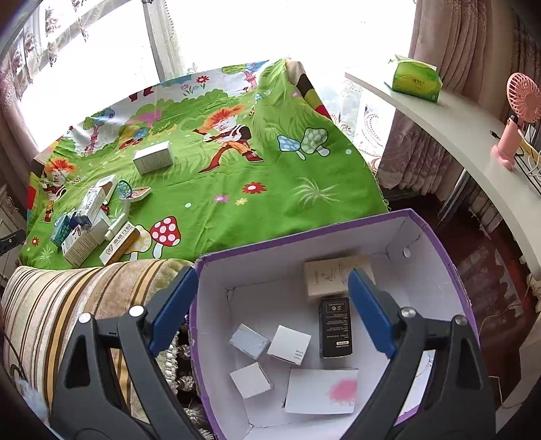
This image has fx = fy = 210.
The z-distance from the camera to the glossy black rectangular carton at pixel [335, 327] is twenty-three centimetres.
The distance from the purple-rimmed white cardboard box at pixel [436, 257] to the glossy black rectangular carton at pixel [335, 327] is seventeen centimetres.
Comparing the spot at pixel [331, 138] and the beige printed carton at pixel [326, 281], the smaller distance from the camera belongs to the beige printed carton at pixel [326, 281].
